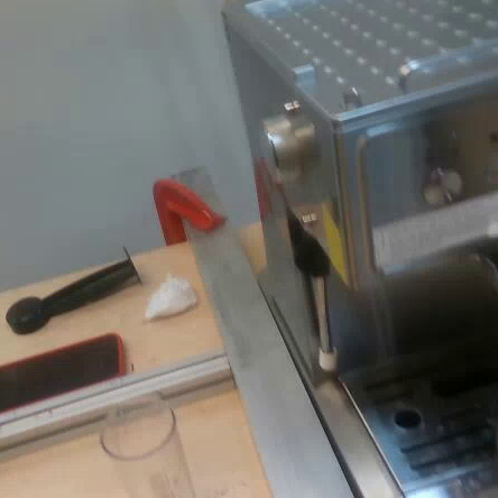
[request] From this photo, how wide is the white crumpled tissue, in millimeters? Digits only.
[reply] 54
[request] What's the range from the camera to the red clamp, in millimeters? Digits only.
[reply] 791
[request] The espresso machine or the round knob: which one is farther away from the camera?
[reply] round knob
